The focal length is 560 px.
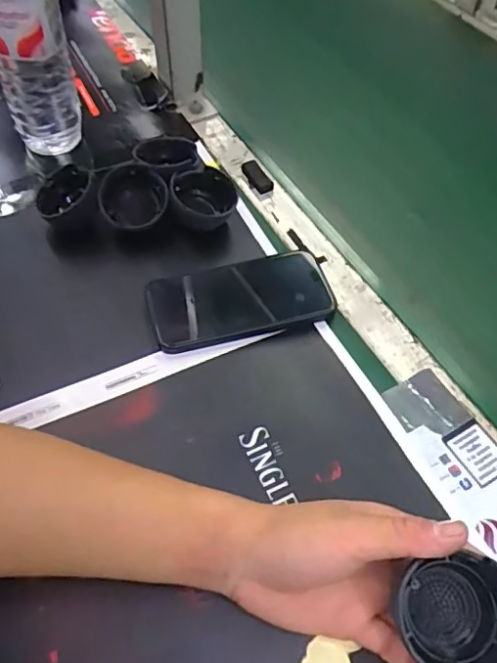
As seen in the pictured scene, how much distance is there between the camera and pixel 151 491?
32.6 centimetres

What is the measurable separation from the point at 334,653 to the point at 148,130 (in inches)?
20.27

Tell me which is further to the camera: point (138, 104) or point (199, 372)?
point (138, 104)

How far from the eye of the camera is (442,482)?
386mm

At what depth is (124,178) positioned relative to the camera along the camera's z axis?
497 millimetres

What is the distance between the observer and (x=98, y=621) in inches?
13.00

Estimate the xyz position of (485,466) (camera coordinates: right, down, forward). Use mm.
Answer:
(163, 93, 392)

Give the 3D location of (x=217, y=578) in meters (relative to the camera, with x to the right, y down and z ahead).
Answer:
(-0.017, 0.138, 0.316)

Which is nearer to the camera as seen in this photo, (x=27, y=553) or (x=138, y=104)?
(x=27, y=553)

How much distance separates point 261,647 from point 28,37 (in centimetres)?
49.6

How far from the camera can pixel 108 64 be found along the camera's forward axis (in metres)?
0.672

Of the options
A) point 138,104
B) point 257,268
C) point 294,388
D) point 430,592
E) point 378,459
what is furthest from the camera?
point 138,104

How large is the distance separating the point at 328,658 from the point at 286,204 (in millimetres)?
381

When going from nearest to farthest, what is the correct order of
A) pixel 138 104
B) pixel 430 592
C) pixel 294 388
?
1. pixel 430 592
2. pixel 294 388
3. pixel 138 104

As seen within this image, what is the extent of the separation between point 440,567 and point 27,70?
0.508 meters

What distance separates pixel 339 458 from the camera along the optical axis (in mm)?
390

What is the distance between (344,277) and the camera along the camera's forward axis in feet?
1.621

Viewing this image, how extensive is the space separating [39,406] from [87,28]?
22.32 inches

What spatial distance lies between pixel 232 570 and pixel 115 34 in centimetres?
68.9

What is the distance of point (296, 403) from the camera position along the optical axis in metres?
0.415

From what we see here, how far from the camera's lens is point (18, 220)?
0.484m

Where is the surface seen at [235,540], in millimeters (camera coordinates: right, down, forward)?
(-7, 113, 305)

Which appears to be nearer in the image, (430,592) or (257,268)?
(430,592)
